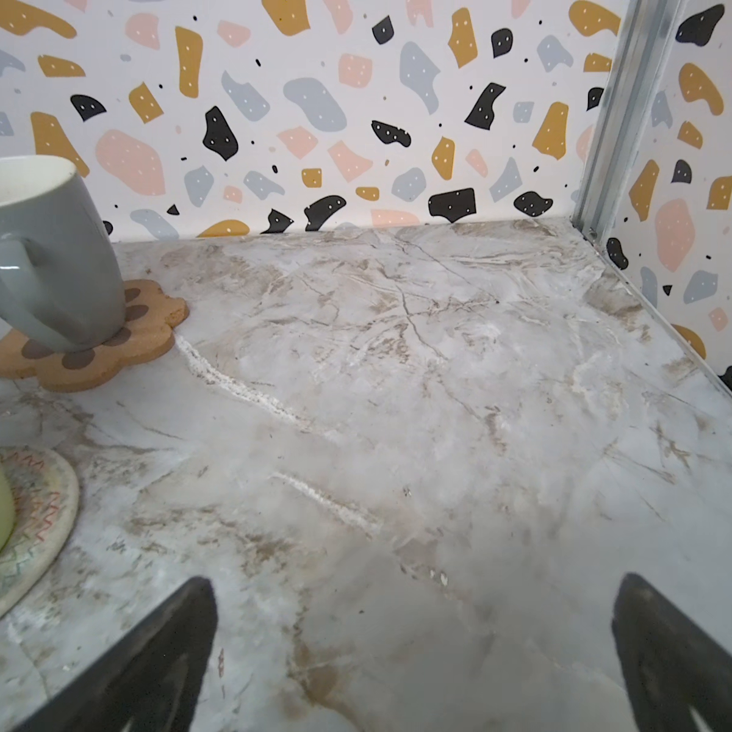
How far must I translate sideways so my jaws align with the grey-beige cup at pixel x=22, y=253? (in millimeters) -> 198 millimeters left to line up with the grey-beige cup at pixel x=22, y=253.
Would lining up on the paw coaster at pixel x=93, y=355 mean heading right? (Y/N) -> N
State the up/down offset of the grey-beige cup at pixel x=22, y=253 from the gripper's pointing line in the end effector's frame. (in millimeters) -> Shift 40 millimeters up to line up.
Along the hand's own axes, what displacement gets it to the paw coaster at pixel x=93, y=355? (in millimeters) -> In the gripper's own frame, the offset from the fingertips to the paw coaster at pixel x=93, y=355 is 220 millimeters left, 36 millimeters down and 197 millimeters forward.
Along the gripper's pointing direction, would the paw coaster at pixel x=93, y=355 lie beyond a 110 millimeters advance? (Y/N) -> Y
